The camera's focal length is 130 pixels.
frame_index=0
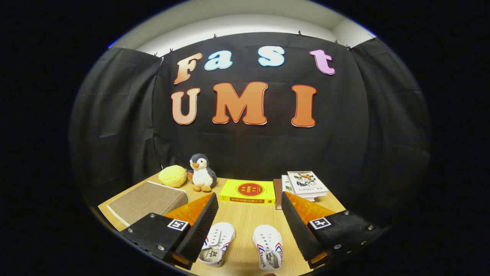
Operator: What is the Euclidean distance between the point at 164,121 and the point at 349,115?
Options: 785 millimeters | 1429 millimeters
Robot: 1429 millimeters
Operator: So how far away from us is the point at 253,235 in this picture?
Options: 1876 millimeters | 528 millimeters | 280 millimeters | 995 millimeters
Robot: 280 millimeters
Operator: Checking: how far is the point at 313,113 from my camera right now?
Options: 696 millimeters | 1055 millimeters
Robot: 696 millimeters
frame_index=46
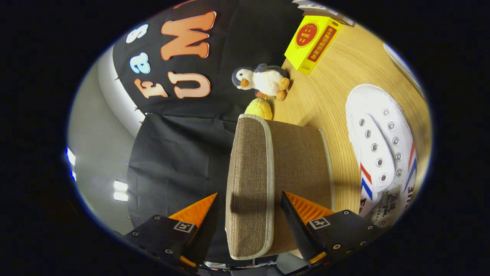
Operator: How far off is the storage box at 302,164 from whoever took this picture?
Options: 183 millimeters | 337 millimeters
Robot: 183 millimeters
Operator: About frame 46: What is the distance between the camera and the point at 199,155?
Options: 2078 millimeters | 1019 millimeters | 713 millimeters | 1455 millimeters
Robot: 1019 millimeters
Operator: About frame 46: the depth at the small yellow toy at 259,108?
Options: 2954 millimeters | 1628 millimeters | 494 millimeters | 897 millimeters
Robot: 494 millimeters
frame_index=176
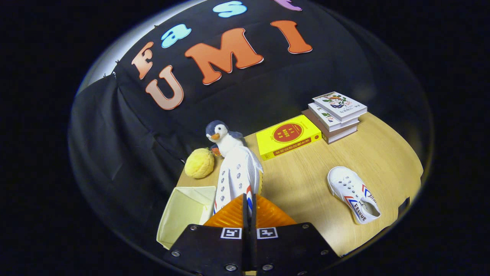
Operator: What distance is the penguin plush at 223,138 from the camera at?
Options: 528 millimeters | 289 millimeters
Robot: 528 millimeters
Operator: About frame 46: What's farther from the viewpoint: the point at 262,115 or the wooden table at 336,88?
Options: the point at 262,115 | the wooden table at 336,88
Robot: the point at 262,115
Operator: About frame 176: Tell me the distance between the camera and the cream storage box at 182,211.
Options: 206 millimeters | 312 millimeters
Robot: 312 millimeters
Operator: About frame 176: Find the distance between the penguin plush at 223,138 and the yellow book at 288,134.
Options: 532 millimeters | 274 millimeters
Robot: 274 millimeters
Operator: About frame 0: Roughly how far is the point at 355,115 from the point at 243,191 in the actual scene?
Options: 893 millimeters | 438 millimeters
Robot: 893 millimeters
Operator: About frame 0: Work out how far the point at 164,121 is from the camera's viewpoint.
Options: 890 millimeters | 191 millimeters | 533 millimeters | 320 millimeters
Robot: 890 millimeters
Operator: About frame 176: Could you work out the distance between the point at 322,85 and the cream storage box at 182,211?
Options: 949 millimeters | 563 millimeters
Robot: 949 millimeters
